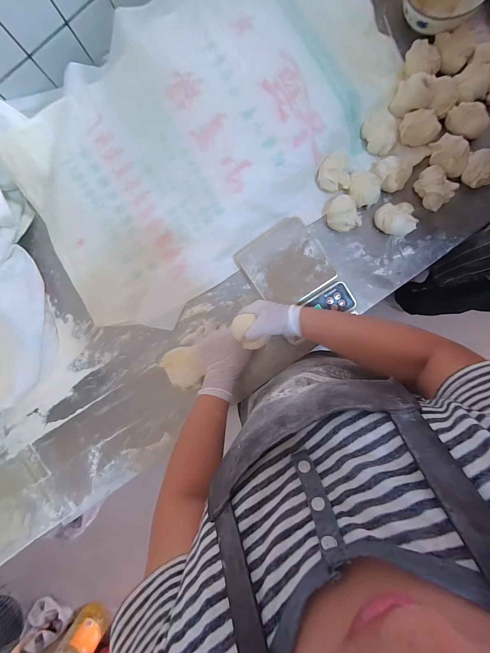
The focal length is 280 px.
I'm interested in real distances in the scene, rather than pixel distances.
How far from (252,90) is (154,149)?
220 millimetres

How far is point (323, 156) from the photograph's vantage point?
552mm

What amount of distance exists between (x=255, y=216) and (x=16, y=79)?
1.902 ft

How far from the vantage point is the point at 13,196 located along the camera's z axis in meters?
0.627

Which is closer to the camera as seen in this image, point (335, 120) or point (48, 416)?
point (335, 120)

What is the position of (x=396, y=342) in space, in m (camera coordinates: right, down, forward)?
(0.202, 0.022, 0.376)

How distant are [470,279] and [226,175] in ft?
1.921

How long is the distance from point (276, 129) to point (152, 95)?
261 mm

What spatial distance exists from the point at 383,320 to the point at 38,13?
2.721ft

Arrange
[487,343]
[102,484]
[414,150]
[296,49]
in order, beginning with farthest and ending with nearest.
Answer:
[487,343]
[102,484]
[414,150]
[296,49]

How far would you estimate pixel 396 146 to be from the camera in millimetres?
555

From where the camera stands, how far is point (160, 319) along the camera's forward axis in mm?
622

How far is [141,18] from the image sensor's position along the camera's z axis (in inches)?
21.01

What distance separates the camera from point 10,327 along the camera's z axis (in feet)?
2.008

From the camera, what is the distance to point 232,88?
510mm

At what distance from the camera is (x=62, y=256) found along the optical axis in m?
0.645

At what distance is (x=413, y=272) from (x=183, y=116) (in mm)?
546

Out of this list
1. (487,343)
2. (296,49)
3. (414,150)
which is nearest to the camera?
(296,49)

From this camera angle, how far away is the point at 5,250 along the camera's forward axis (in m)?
0.611

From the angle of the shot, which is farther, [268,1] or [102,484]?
[102,484]

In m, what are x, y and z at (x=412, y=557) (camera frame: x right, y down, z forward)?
(0.096, 0.132, 0.160)

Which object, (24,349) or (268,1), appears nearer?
(268,1)

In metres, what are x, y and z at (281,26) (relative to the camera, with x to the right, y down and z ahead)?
(0.065, -0.534, 0.499)
